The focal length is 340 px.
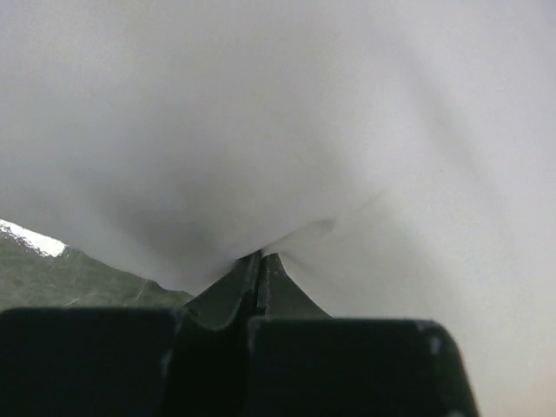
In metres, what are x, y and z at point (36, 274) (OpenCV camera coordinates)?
(-0.176, 0.047, 0.247)

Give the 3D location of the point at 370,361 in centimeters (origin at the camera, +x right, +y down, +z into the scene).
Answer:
(0.9, 1.4, 3.1)

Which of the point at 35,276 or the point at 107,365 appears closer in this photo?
the point at 107,365

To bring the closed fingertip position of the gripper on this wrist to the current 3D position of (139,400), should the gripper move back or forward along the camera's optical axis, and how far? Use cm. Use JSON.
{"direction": "back", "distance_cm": 12.0}

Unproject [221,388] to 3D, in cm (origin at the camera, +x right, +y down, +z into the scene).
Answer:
(-0.8, 2.7, 5.2)

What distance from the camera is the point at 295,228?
0.472ft

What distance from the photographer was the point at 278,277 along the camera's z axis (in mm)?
103

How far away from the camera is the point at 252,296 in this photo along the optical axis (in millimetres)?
92

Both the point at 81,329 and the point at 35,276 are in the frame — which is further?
the point at 35,276

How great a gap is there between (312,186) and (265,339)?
105 millimetres

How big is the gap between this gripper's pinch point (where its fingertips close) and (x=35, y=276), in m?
0.200

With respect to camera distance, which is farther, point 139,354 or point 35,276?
point 35,276

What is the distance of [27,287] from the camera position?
246mm

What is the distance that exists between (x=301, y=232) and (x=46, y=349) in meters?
0.119

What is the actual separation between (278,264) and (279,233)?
2.9 centimetres

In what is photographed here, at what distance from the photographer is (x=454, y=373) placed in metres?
0.031

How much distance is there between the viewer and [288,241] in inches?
5.82

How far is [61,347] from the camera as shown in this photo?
0.032m

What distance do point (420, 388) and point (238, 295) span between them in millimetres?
64

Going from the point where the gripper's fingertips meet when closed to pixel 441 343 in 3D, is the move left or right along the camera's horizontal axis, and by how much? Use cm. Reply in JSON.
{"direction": "right", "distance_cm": 2.2}

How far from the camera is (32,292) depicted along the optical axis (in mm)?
248

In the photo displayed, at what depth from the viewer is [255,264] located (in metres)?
0.119

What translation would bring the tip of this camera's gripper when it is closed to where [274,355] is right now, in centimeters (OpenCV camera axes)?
(0.6, -0.4, -11.8)
